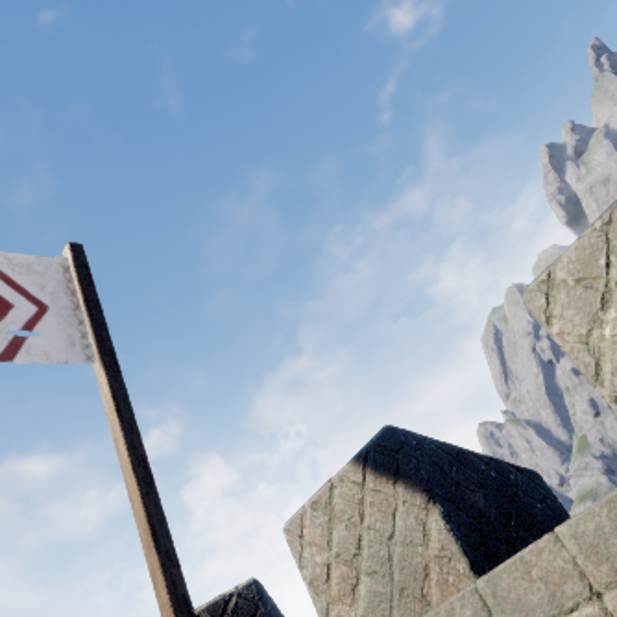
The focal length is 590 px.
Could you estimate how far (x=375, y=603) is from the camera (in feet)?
12.3

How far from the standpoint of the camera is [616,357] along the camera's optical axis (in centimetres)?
273

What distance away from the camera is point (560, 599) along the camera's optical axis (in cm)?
262

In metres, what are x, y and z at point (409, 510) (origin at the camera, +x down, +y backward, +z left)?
(1.18, -3.57, -0.58)

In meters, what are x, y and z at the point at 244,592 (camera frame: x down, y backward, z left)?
(2.40, -5.20, 0.56)

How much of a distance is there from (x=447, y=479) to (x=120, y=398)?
310cm

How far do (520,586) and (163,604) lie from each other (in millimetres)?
2824

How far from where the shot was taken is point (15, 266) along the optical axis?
582cm

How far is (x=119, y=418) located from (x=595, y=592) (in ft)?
12.9

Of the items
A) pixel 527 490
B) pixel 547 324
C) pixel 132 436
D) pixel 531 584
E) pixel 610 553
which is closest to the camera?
pixel 610 553

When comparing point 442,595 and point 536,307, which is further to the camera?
point 442,595

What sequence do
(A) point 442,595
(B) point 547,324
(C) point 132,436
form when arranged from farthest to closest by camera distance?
1. (C) point 132,436
2. (A) point 442,595
3. (B) point 547,324

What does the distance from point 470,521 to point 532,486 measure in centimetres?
83

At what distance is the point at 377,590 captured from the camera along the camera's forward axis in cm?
373

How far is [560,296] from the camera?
292 centimetres

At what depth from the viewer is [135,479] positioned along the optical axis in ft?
16.2

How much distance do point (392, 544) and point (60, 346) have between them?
11.6ft

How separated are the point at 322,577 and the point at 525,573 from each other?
1718 mm

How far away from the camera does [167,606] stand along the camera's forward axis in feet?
14.6

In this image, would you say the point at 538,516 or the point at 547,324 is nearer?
the point at 547,324

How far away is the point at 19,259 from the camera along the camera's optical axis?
5912 mm

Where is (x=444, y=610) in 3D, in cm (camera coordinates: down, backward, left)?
(149, -305, -67)

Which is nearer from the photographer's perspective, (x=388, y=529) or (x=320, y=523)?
(x=388, y=529)
